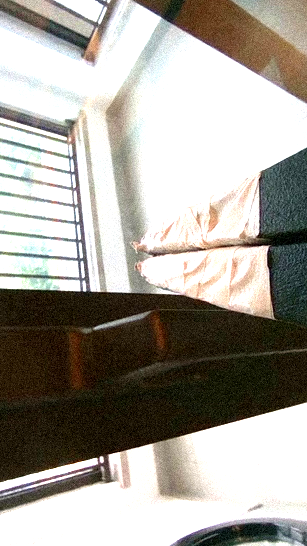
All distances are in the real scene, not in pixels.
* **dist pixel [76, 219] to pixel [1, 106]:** 102 centimeters.
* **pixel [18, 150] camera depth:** 256 centimeters.
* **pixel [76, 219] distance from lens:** 254 centimeters.
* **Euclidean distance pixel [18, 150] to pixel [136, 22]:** 117 centimeters.
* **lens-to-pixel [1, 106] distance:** 264 centimeters.
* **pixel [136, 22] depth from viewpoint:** 233 centimeters.
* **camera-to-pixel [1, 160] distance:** 245 centimeters.
